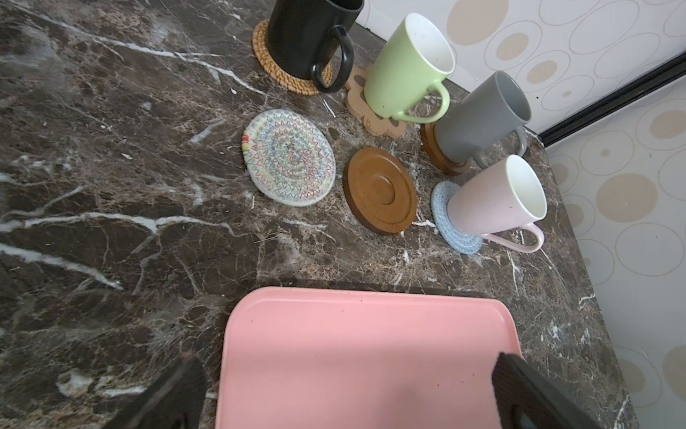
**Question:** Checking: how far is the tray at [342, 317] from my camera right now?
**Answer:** That's 28.6 cm.

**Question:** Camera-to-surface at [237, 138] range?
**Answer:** Roughly 29.5 cm from the viewpoint.

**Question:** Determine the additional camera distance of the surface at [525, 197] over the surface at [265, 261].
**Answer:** The surface at [525, 197] is 11.6 cm farther back.

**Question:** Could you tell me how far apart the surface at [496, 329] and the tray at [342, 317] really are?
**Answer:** That's roughly 24.3 cm.

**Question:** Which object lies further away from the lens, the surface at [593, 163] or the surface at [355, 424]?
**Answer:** It would be the surface at [593, 163].

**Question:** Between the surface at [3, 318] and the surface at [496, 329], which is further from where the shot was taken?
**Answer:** Probably the surface at [496, 329].

